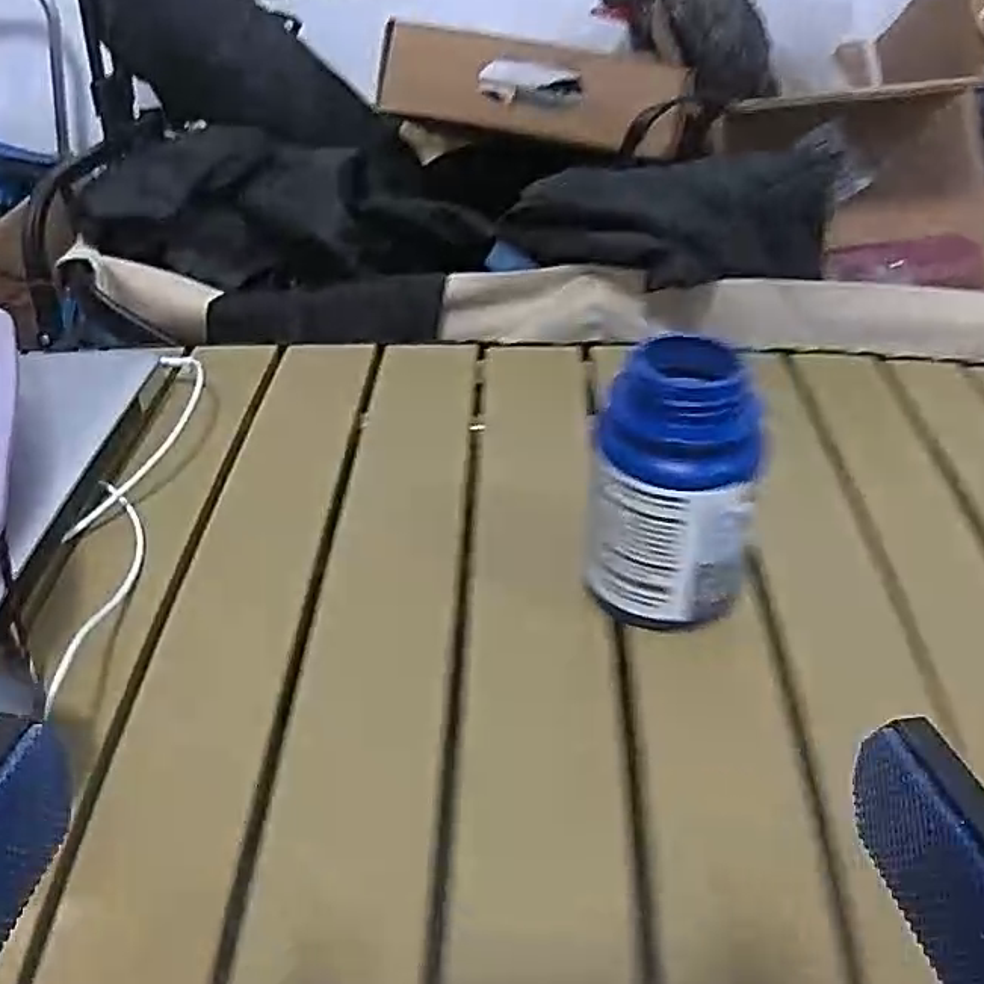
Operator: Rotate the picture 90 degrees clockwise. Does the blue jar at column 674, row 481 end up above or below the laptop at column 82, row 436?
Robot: Below.
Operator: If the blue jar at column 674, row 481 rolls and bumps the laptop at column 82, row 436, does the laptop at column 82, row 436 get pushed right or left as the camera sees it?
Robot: Left.
